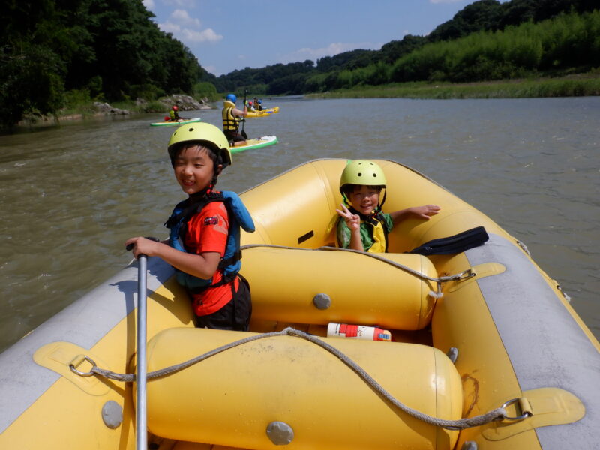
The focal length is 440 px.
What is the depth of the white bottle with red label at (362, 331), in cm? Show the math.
Opposite edges: (326, 329), (391, 334)
True size ≈ 31.3 cm
Size in the image = √((391 − 326)² + (334 − 329)²) = 65 px
Depth = focal length × true size / size in the image = 440 × 31.3 / 65 = 211.9 cm
